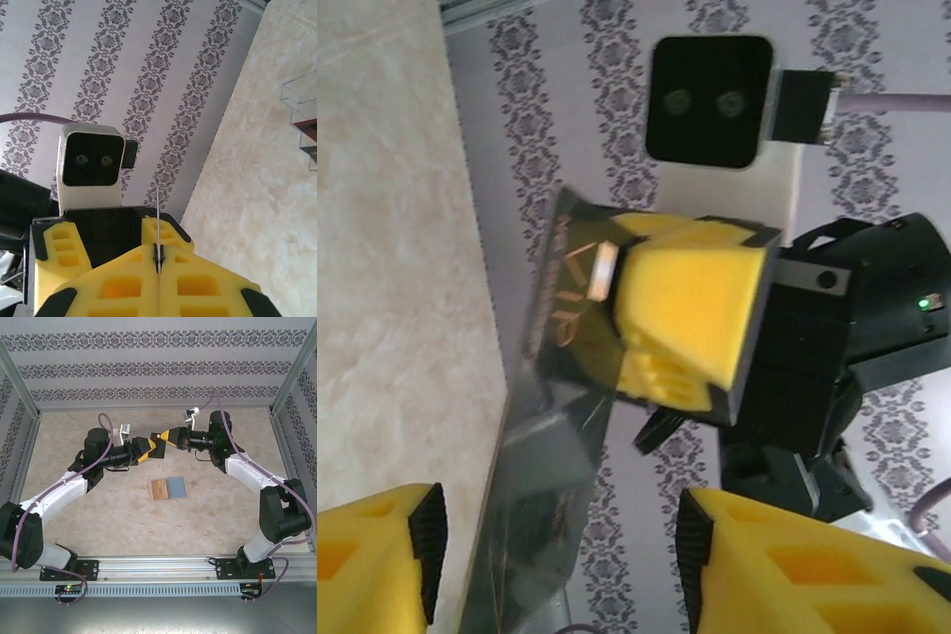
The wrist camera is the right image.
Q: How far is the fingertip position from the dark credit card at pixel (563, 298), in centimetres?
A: 4.0
